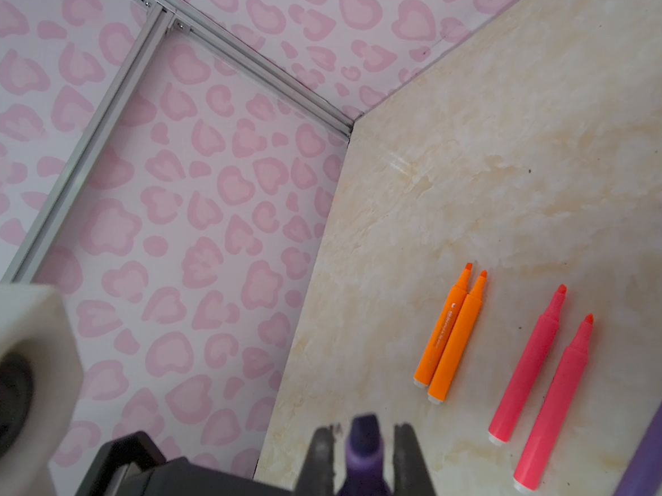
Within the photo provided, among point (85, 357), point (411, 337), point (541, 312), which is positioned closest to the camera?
point (541, 312)

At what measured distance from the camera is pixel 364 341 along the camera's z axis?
48.4cm

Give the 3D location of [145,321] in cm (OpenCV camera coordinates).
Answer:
(-30.0, 11.0, 64.6)

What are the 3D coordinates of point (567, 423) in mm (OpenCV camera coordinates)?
(162, 112, 252)

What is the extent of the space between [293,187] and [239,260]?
0.599 feet

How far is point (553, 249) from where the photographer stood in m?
0.303

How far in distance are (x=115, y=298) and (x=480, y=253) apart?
557 millimetres

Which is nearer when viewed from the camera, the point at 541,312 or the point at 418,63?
the point at 541,312

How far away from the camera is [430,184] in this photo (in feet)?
1.579

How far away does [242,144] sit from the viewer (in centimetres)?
75.5

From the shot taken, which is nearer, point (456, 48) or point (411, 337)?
point (411, 337)

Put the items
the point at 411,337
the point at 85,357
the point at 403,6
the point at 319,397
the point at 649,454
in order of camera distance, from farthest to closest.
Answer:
the point at 85,357
the point at 403,6
the point at 319,397
the point at 411,337
the point at 649,454

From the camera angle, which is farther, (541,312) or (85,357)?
(85,357)

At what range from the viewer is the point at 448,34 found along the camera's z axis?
576mm

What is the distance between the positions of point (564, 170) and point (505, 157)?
7.5 centimetres

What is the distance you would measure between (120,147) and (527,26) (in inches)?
24.83

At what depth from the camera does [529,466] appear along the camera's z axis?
25.3 centimetres

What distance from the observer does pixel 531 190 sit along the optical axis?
0.342 metres

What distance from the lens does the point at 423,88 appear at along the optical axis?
0.591 meters

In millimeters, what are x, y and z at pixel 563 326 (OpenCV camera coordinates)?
(176, 55, 275)

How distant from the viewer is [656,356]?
0.220 m

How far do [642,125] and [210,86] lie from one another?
690 millimetres

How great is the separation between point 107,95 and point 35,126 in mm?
109
